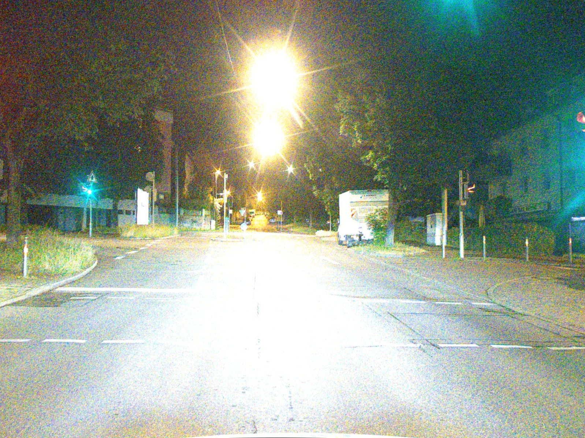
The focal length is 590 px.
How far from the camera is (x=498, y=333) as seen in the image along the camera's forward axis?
8.27m

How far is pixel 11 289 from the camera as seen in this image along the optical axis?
38.3ft

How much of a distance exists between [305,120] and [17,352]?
128 feet

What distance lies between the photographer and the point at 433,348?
7.27 m

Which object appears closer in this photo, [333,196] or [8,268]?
[8,268]

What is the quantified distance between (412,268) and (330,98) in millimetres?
25461

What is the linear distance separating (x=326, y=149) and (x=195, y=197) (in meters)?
32.4

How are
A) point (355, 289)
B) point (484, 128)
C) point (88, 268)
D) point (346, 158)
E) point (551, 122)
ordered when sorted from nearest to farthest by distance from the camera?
1. point (355, 289)
2. point (88, 268)
3. point (484, 128)
4. point (551, 122)
5. point (346, 158)

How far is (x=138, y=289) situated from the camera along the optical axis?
12.4 m

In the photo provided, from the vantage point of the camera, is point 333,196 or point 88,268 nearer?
point 88,268

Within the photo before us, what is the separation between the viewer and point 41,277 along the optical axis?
43.9 feet

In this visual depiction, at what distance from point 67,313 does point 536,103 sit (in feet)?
141

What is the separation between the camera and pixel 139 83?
22481 mm

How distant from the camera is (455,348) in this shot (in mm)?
7320

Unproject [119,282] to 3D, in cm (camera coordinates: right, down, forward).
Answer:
(-410, 144, 1388)

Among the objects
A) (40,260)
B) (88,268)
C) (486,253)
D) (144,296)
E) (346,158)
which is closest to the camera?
(144,296)

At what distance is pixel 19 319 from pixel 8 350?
2298mm

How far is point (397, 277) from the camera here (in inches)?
648

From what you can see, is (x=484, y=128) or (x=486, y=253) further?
(x=484, y=128)

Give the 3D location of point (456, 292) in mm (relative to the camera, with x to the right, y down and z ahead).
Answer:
(3669, 1560, 13318)

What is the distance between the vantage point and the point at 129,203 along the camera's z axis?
207 ft

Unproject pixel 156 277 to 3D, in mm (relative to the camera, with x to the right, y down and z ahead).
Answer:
(-3530, 1439, 15198)

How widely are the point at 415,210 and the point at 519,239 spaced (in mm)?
35128
